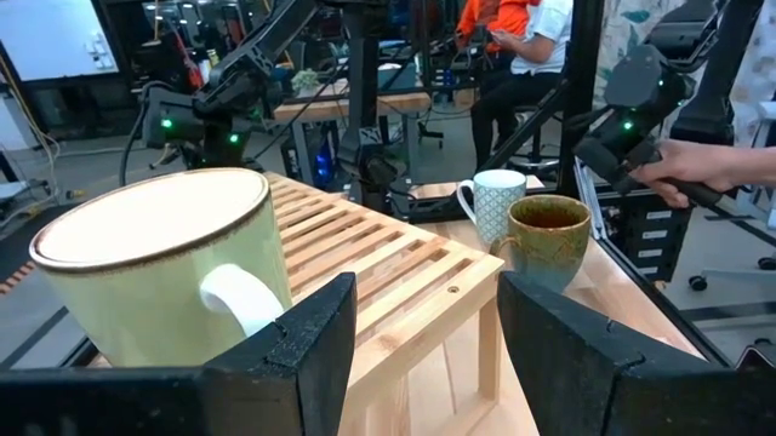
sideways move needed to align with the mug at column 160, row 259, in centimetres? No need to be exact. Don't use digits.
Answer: nine centimetres left
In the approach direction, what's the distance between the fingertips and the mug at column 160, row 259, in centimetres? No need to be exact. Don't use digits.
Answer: three centimetres
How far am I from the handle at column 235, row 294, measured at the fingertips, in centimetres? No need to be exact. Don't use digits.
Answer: seven centimetres
